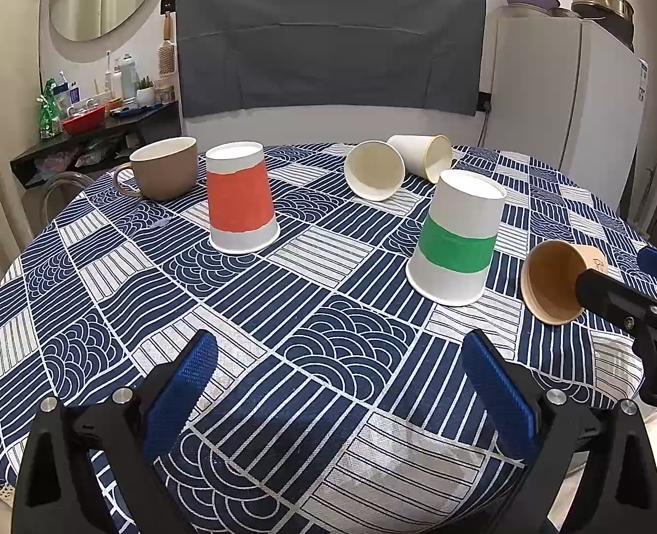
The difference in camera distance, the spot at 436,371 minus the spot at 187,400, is 9.5cm.
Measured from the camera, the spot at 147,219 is 32.2cm away.
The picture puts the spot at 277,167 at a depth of 46.0cm.
